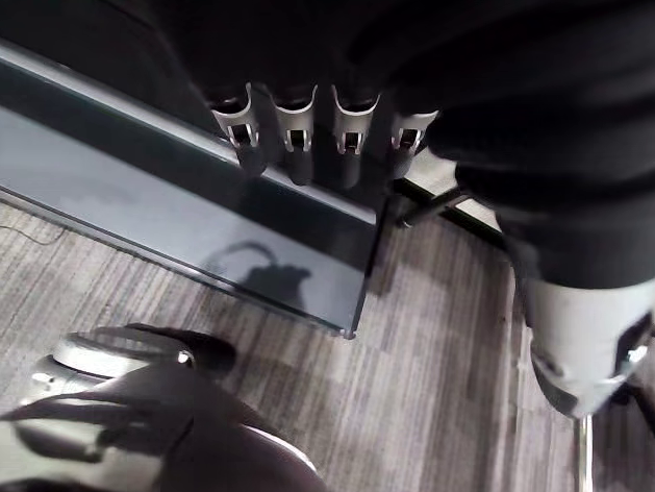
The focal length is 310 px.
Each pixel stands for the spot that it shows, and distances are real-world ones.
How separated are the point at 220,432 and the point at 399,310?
21.87 inches

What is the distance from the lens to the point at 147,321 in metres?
0.51

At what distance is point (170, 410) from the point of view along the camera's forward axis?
0.15 metres

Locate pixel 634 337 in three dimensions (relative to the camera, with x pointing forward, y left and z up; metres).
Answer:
(0.087, -0.088, -0.026)

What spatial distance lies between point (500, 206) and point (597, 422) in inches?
41.35

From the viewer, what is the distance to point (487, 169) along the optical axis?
71 millimetres

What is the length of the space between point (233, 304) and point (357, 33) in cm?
54.5

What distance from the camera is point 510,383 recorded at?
707 mm

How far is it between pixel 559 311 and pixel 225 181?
1.473ft

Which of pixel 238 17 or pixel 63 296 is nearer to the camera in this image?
pixel 238 17

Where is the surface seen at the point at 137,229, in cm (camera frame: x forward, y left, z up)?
(41.5, 24.3, 2.0)

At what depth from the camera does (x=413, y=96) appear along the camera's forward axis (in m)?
0.07

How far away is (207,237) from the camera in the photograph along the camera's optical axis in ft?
1.44

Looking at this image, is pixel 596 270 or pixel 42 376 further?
pixel 42 376

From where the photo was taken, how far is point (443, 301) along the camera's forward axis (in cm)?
70.3

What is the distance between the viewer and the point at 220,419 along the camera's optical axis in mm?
157

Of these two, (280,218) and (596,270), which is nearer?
(596,270)
